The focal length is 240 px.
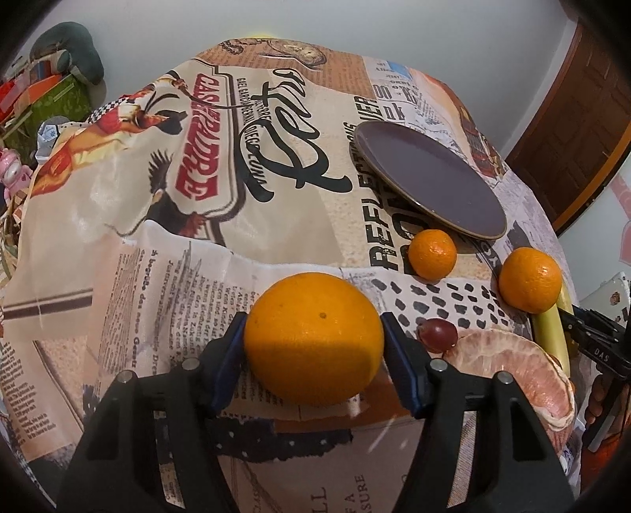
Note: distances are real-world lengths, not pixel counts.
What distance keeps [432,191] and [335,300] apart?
7.49 inches

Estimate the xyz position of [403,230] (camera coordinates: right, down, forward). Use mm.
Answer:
(72, -20, 189)

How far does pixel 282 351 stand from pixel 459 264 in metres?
0.166

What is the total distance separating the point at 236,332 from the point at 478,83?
6.272 ft

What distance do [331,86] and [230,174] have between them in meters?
0.286

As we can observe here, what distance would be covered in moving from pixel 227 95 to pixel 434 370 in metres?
0.352

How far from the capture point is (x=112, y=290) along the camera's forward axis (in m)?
0.122

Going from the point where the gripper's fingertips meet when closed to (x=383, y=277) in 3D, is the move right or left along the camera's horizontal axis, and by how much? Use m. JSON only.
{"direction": "right", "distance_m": 0.044}

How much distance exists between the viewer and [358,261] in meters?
0.159

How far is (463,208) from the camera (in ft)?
0.724

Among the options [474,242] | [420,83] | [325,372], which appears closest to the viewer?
[325,372]

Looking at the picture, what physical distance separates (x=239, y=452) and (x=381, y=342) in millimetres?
84

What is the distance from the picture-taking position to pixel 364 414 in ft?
0.344

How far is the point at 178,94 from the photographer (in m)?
0.207

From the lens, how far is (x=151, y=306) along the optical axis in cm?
9.6

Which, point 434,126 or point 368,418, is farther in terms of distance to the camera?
point 434,126

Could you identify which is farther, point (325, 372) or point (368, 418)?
point (368, 418)

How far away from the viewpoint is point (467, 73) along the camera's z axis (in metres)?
0.997

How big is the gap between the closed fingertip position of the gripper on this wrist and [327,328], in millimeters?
45

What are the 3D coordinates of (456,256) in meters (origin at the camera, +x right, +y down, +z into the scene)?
(0.101, 0.002, 0.154)

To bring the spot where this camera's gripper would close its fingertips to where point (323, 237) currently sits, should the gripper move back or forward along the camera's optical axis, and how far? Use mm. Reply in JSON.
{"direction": "forward", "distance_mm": 34}

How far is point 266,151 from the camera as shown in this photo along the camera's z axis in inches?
7.83

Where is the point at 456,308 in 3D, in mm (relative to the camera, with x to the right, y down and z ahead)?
(103, 40, 154)

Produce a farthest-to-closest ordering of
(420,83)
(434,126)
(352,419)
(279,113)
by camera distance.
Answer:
(420,83), (434,126), (279,113), (352,419)

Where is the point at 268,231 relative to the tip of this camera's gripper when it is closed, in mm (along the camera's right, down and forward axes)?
(-32, -50, 31)

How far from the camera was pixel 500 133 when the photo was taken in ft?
4.724

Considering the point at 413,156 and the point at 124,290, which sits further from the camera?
the point at 413,156
